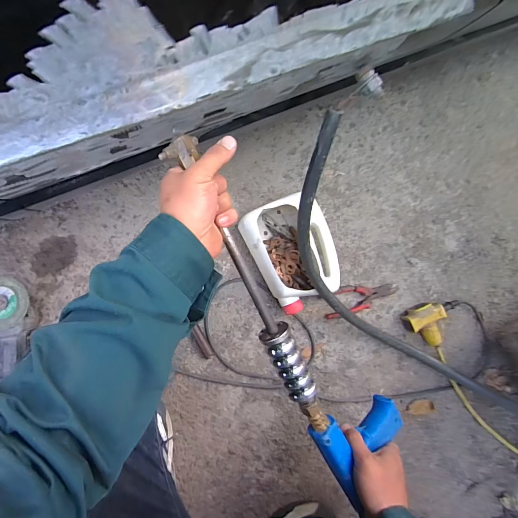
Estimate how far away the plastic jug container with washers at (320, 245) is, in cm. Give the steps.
Edges: (252, 210), (302, 310)
Physical size across the view ≈ 24.5 cm
Size in pixels = sqrt((302 - 252)^2 + (310 - 210)^2) = 112 px
Focal length ≈ 320 px
Distance = focal length * physical size / size in pixels = 320 * 24.5 / 112 = 70.0 cm
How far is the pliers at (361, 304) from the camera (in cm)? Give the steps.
Edges: (324, 317), (397, 286)
Physical size across the view ≈ 17.8 cm
Size in pixels = sqrt((397 - 324)^2 + (317 - 286)^2) = 79 px
Distance = focal length * physical size / size in pixels = 320 * 17.8 / 79 = 72.1 cm
